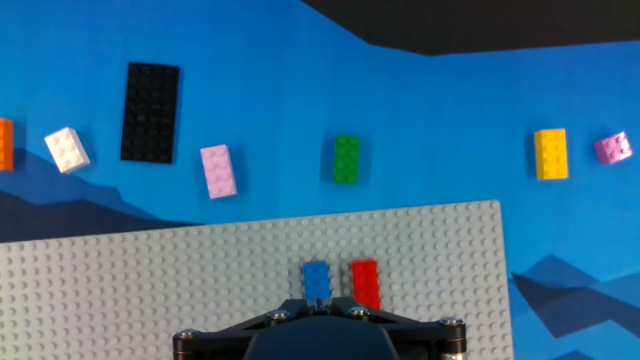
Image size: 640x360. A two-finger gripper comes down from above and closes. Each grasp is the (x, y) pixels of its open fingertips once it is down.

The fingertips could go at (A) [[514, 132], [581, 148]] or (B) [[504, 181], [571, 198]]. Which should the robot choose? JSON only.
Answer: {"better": "A", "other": "slips"}

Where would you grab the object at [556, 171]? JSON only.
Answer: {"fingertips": [[520, 156], [576, 154]]}

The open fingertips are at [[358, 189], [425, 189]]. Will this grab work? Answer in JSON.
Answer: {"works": false, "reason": "misses"}

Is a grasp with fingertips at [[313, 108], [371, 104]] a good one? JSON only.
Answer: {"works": false, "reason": "misses"}

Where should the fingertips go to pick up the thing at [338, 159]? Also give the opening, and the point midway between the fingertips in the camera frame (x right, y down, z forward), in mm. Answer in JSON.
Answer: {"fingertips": [[317, 158], [374, 160]], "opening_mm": 37, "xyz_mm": [15, -17, 292]}

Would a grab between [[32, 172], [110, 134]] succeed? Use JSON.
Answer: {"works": true}

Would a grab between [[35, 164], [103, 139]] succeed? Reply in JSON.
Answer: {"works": true}

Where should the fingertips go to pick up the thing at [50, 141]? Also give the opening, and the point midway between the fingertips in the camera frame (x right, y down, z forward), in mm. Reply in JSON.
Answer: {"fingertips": [[41, 165], [98, 137]], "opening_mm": 39, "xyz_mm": [-160, -22, 285]}

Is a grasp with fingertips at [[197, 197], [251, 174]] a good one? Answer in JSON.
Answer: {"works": true}

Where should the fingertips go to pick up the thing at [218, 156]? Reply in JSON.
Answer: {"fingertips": [[189, 178], [249, 165]]}

